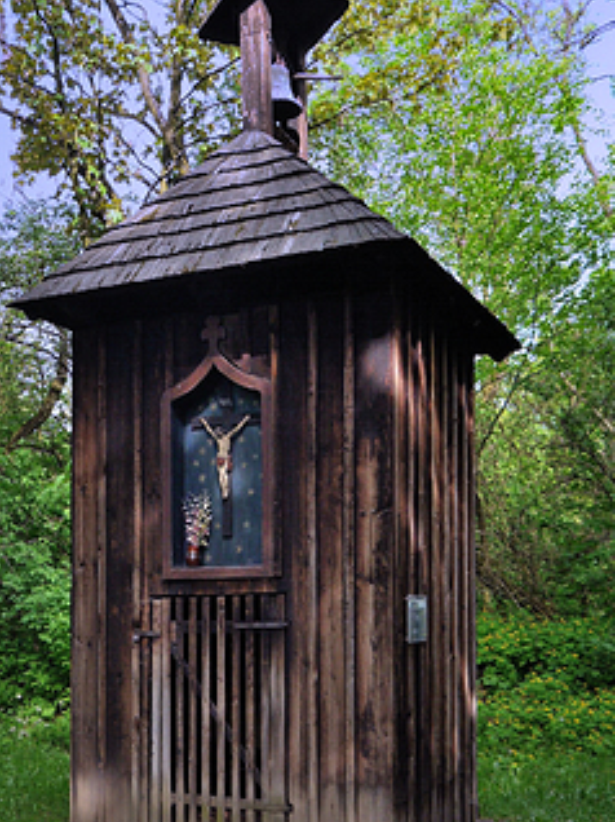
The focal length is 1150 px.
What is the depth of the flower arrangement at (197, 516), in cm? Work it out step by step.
Endpoints: (195, 493), (201, 547)
True span ≈ 35.6 cm
Apparent span = √((201 − 195)² + (547 − 493)²) = 54 px
Depth = focal length × true span / apparent span = 1150 × 35.6 / 54 = 758.1 cm
